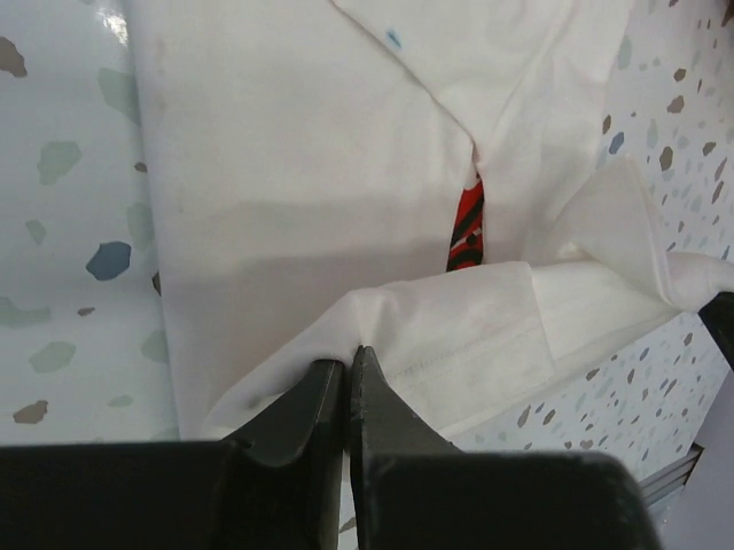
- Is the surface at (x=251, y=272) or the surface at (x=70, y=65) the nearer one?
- The closer one is the surface at (x=70, y=65).
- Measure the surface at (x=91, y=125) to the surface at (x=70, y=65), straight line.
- ~17 millimeters
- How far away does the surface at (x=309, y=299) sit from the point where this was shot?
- About 201 millimeters.
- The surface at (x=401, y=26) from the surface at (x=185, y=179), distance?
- 101 millimeters
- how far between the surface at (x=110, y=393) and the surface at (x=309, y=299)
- Straight line: 87 millimeters.
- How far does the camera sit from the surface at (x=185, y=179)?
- 159 millimeters or so.
